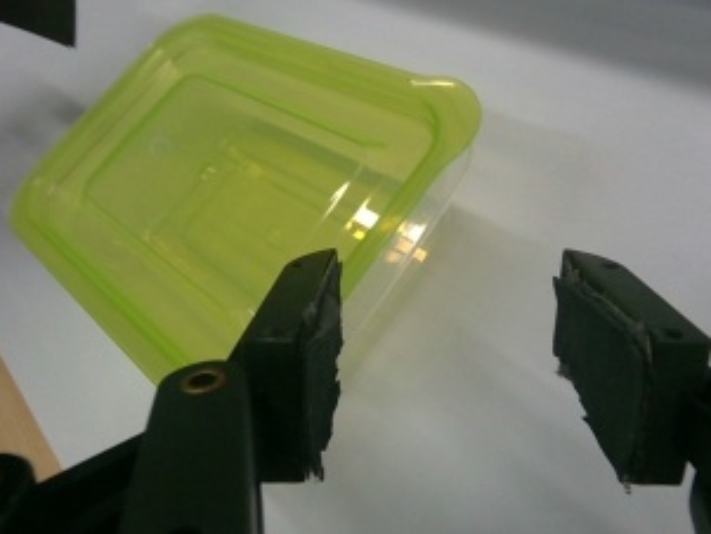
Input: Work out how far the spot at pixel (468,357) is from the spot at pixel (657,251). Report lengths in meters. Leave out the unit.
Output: 0.067
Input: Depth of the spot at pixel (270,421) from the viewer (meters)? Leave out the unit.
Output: 0.072
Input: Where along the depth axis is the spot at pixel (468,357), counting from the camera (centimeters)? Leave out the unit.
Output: 15.9
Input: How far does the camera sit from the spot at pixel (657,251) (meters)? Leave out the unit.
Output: 0.149
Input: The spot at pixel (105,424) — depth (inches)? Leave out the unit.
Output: 8.1
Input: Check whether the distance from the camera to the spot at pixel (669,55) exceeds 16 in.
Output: No
